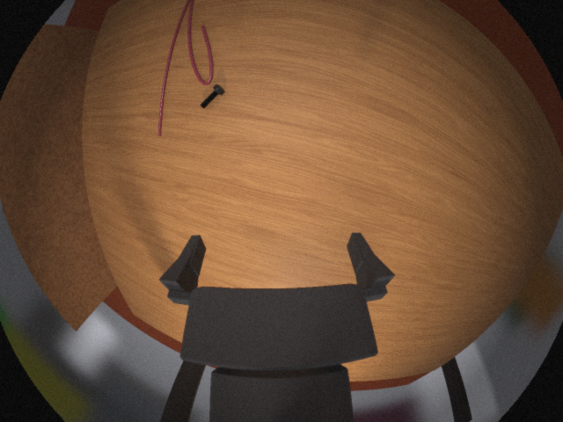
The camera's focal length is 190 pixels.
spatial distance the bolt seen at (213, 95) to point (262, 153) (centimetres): 9.3
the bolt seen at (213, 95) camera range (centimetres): 17.9
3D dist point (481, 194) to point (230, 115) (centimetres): 38.5
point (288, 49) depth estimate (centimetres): 15.5
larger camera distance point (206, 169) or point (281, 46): point (206, 169)
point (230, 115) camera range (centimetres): 19.6
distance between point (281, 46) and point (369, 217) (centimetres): 23.4
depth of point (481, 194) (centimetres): 17.3
